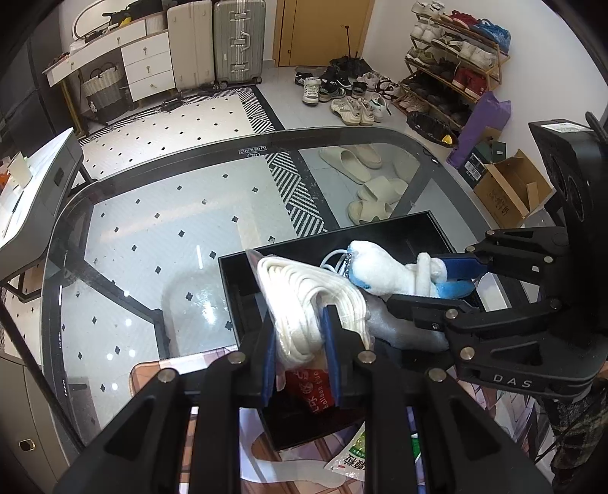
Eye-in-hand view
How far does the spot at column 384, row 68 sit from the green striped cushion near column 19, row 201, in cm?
can't see any green striped cushion
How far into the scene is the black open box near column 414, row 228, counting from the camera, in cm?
approximately 18.8 centimetres
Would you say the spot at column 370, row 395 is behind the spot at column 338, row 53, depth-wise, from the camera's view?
no
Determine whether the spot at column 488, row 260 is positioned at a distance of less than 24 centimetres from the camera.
yes
